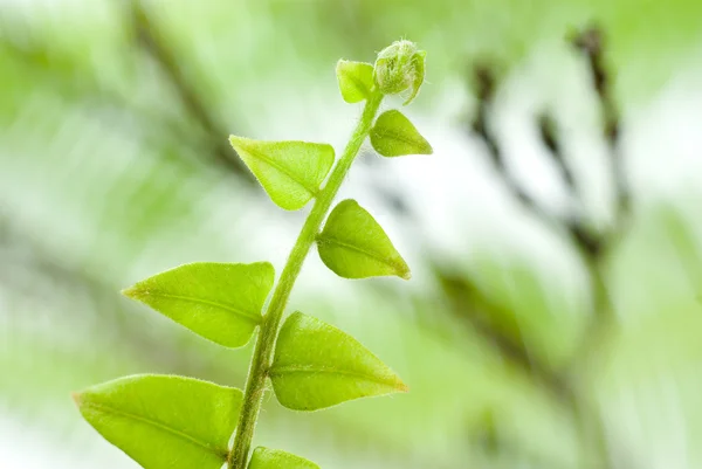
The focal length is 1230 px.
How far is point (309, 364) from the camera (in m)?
0.150
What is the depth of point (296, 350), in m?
0.150
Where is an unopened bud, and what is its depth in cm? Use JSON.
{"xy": [400, 69], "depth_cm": 14.0}
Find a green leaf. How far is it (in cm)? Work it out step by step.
Position in the image: (211, 298)
Endpoints: (123, 292), (265, 301)
Size in the image = √((265 − 123)² + (301 − 292)²) = 142 px
Physical size ≈ 1.8 cm
Distance = focal length × physical size ÷ size in the image = 1230 × 1.8 ÷ 142 = 15.6 cm
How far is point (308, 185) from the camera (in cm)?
15.5
